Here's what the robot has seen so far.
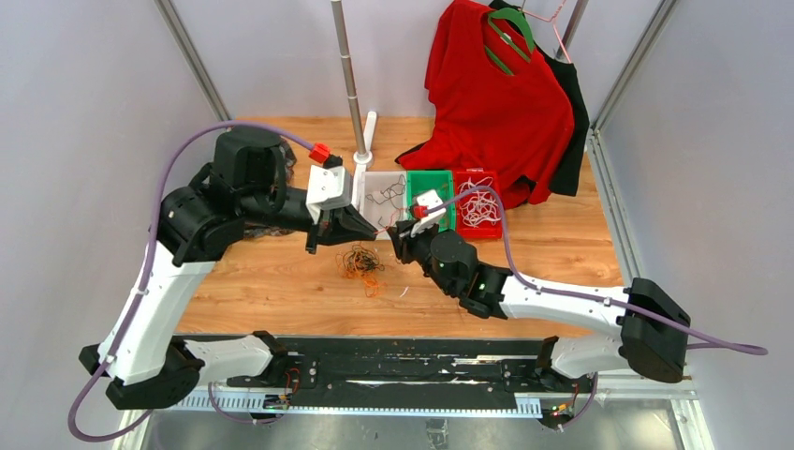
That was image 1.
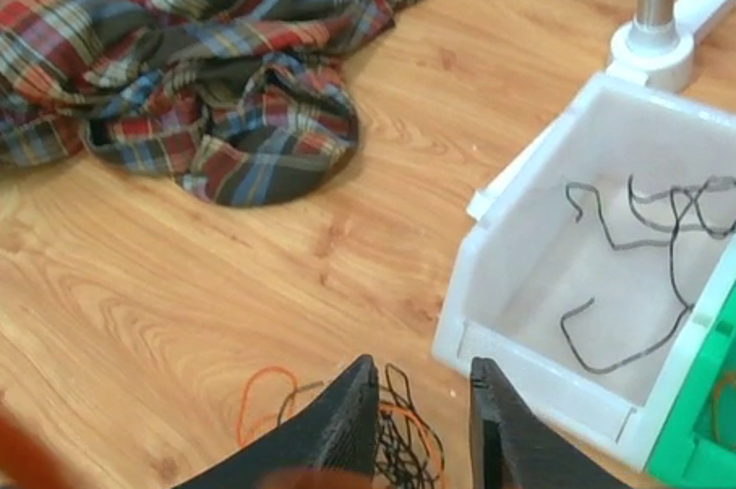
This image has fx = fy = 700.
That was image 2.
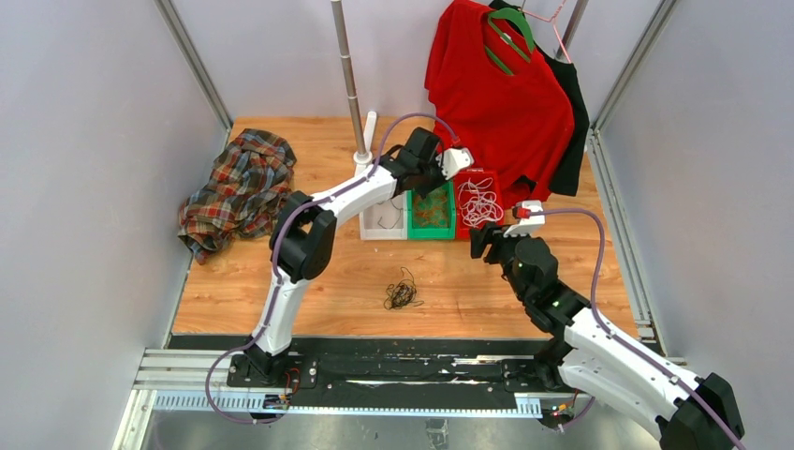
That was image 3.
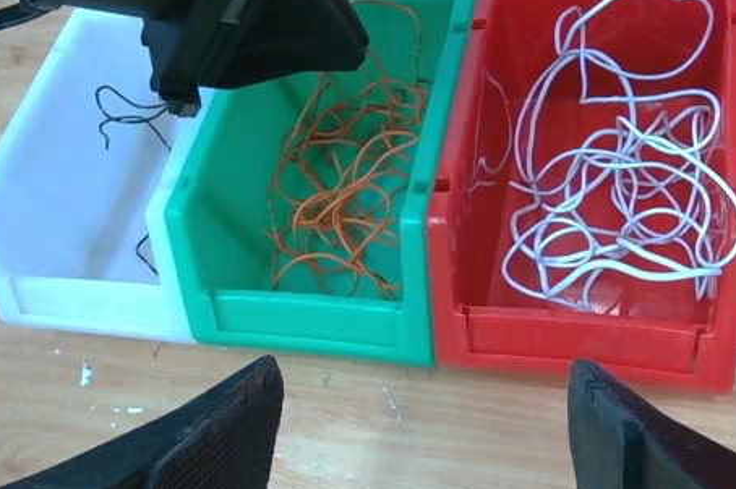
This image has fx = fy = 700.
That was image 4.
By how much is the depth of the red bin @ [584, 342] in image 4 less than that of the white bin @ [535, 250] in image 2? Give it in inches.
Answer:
5.0
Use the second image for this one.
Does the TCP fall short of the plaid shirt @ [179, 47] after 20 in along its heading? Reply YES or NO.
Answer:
NO.
